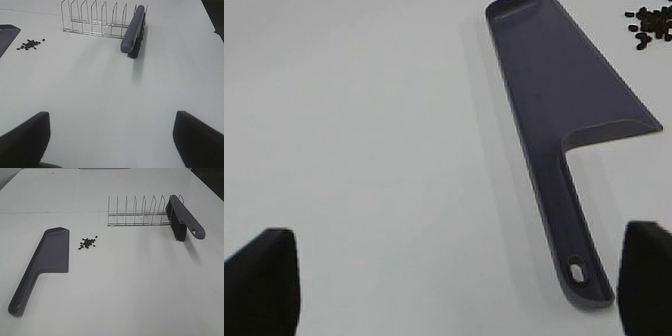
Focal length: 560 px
Operator: Tell me how far into the scene pixel column 605, row 30 sits, measured from the camera. (Unit: mm)
Robot: 518 mm
Operator: How far would I have to move to get from the grey dustpan seen at column 568, row 86 to the white table seen at column 343, row 129 in a straight line, in mm?
Robot: 198 mm
Operator: I want to know how far pixel column 460, row 129 is from the camera. (Unit: mm)
Robot: 472 mm
